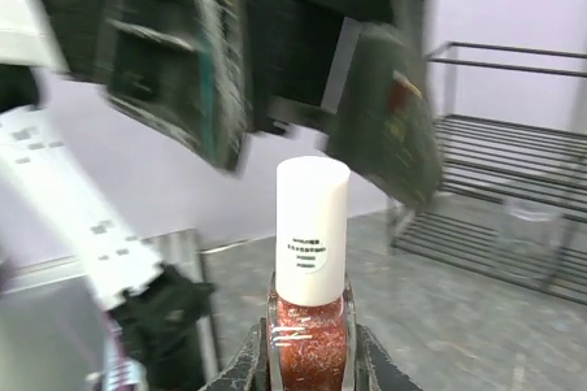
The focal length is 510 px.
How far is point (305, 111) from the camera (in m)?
0.203
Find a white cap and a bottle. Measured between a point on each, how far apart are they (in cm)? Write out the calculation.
White cap: pixel (313, 183), depth ≈ 10.0 cm
Bottle: pixel (309, 292), depth ≈ 11.1 cm
Offset in the image plane ≈ 2.2 cm
Depth offset = 11.1 - 10.0 = 1.1 cm
Total distance = √(offset in the image plane² + depth offset²) = √(2.2² + 1.1²) = 2.5 cm
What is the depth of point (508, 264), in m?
0.678
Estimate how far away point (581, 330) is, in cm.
59.5
